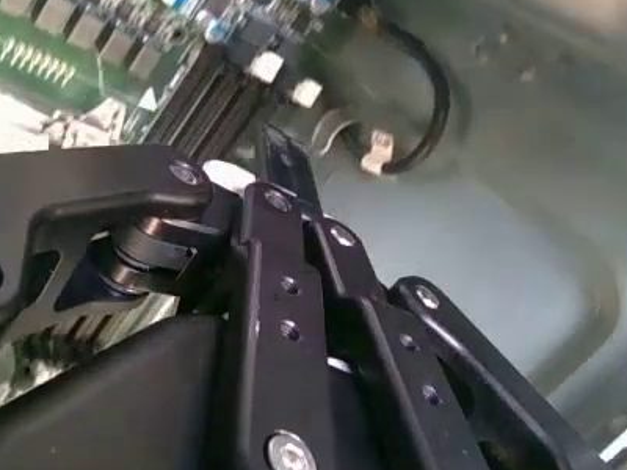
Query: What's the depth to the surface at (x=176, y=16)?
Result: Roughly 18.2 cm.
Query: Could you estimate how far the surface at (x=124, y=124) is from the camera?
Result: Roughly 19.6 cm.
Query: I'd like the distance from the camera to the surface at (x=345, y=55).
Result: Roughly 22.0 cm.
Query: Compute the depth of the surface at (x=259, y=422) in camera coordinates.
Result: Roughly 6.7 cm.
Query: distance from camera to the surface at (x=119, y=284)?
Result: Roughly 10.7 cm.
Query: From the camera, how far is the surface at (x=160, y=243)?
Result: Roughly 10.5 cm.
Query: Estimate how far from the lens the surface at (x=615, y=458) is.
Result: Roughly 13.9 cm.
